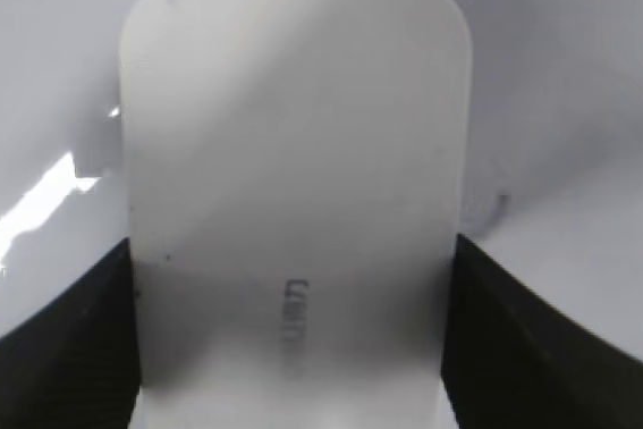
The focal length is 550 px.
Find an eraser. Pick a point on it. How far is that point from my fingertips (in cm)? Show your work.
Where the fingertips would meet: at (291, 272), depth ≈ 12.1 cm
Eraser: at (294, 212), depth ≈ 10.4 cm
Forward = object depth - fingertip depth = 10.4 - 12.1 = -1.7 cm
Right of the fingertips ≈ 0.1 cm
Down from the fingertips ≈ -1.5 cm
Total distance = √(forward² + right² + down²) = √((-1.7)² + 0.1² + (-1.5)²) = 2.3 cm
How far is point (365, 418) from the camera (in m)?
0.114
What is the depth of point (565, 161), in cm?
13.9
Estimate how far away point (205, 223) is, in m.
0.104
